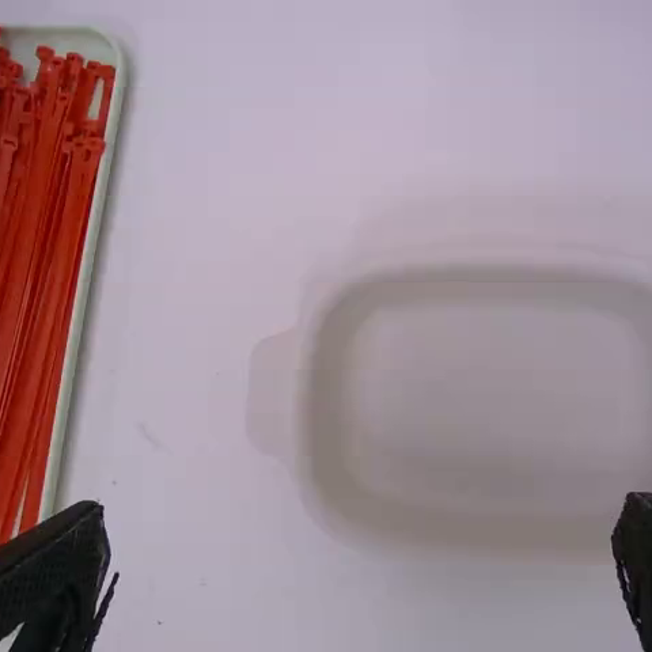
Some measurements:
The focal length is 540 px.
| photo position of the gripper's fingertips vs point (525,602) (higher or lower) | higher |
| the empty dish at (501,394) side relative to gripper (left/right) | right |
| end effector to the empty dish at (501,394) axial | 17.0 cm |
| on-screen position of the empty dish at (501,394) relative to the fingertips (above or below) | above |
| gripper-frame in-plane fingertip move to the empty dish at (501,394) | right 7.3 cm, then down 8.0 cm |
